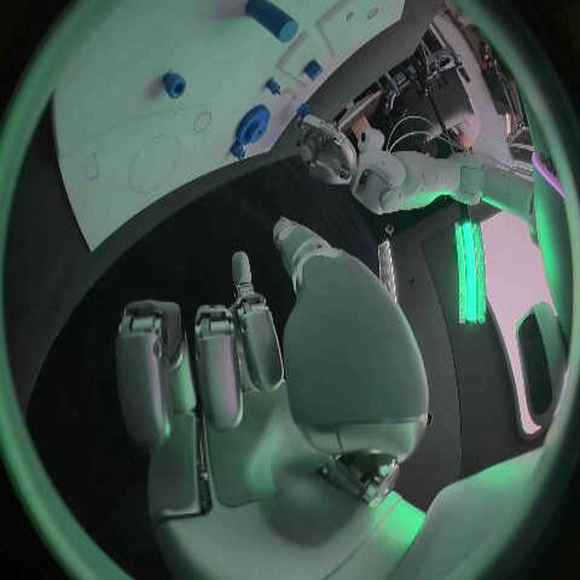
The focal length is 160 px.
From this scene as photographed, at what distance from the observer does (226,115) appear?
0.15 m

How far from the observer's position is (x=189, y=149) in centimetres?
14.6

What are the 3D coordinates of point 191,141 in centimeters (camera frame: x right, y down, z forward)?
(-10.9, -13.7, 14.0)

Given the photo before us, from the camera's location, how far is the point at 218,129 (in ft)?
0.53

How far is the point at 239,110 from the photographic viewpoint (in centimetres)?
15.9

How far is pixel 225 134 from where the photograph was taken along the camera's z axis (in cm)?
18.1

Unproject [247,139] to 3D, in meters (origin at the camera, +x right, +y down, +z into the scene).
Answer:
(-0.060, -0.187, 0.208)

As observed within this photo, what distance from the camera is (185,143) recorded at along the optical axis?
0.13 m

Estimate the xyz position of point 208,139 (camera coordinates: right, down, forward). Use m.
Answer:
(-0.099, -0.154, 0.162)

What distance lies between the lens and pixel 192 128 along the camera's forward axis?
0.12 m

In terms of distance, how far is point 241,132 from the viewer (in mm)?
189

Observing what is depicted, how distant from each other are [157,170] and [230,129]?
0.11m

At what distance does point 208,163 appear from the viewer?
0.678ft
